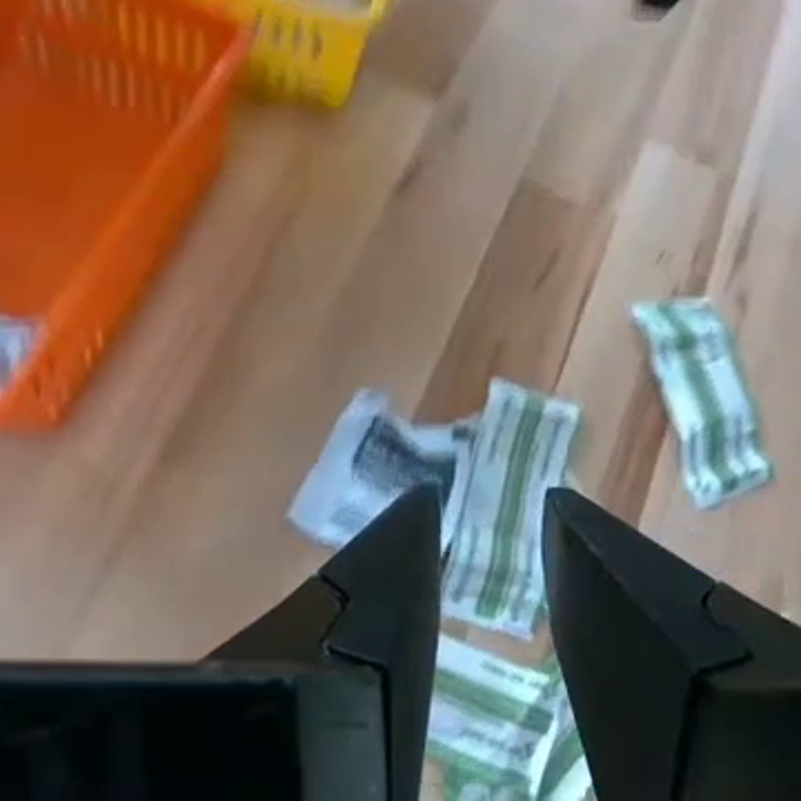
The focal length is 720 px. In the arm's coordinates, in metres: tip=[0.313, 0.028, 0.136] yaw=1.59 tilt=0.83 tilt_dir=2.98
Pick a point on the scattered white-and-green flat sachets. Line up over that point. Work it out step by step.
Scattered white-and-green flat sachets: at (690, 401)
Spot straight below the gripper: (386, 651)
Offset right in the picture ≈ 0.112 m
Offset up in the picture ≈ 0.092 m
Picture right, in the arm's axes = (cos(yaw), sin(yaw)) = (cos(1.59), sin(1.59)) = (-0.019, 1.000)
Picture up, in the arm's axes = (-sin(yaw), cos(yaw)) = (-1.000, -0.019)
Move = offset right * picture right + offset up * picture up = 0.112 * (-0.019, 1.000) + 0.092 * (-1.000, -0.019) = (-0.094, 0.110) m
New position = tip + move = (0.313, 0.028) + (-0.094, 0.110) = (0.219, 0.138) m
Length of the move = sqrt((-0.094)^2 + 0.110^2) = 0.145 m
Lined up before the move (within 0.02 m)? 0.145 >= 0.02, so no
